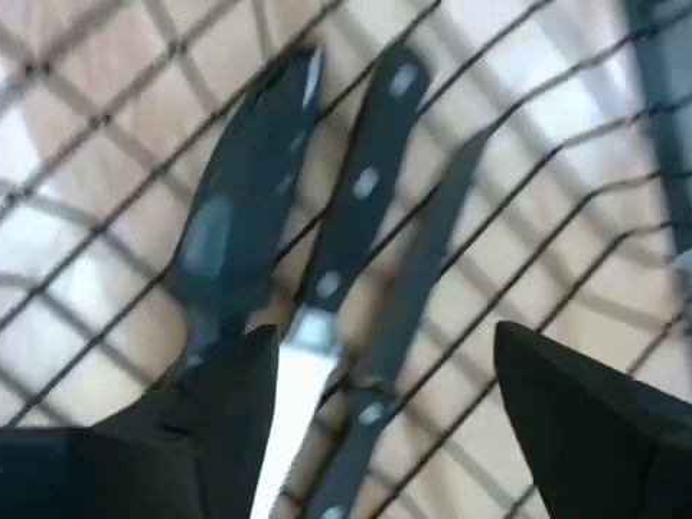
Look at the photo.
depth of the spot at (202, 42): 6.5 inches
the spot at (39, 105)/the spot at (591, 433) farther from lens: the spot at (39, 105)
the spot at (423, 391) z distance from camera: 7.6 inches
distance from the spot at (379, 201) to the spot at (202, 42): 3.3 inches
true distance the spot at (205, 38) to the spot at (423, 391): 6.2 inches
